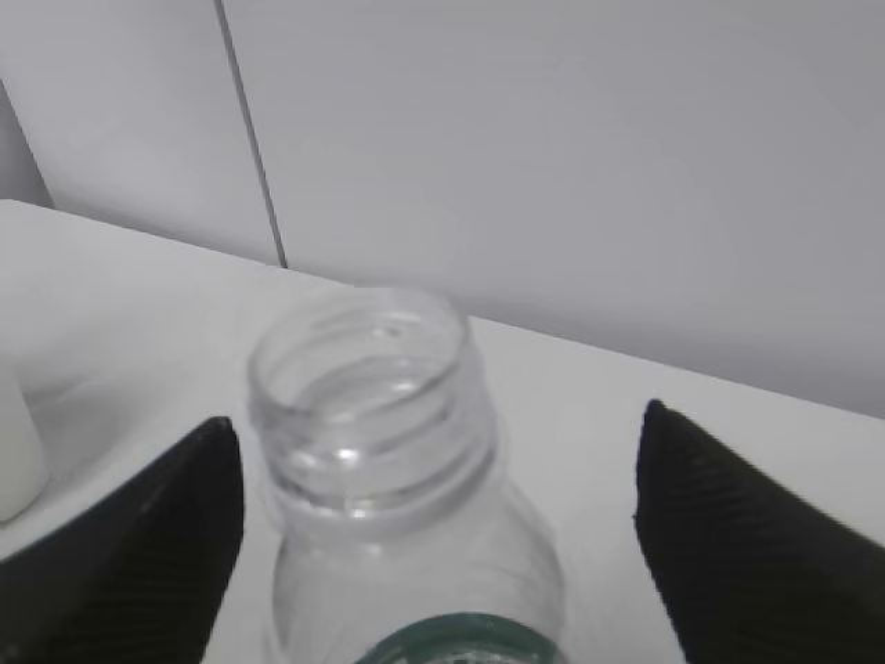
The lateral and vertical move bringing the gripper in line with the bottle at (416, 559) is 0.7 cm left and 12.7 cm down.
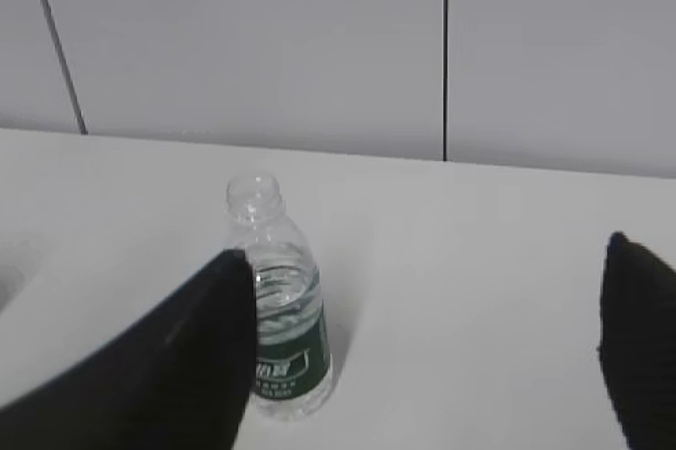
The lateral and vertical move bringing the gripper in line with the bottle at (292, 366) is 8.2 cm left and 23.0 cm down.
